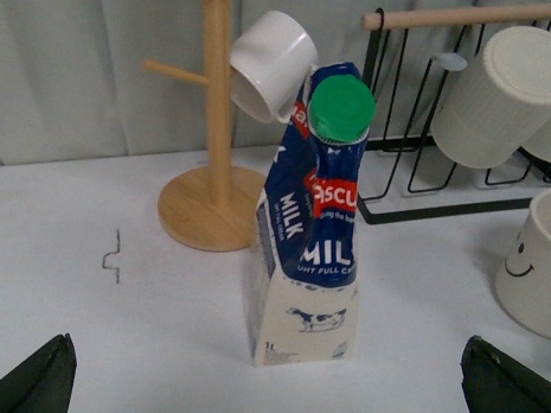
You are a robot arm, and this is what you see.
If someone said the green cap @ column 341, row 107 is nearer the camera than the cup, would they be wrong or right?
right
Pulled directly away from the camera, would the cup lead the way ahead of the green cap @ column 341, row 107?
yes
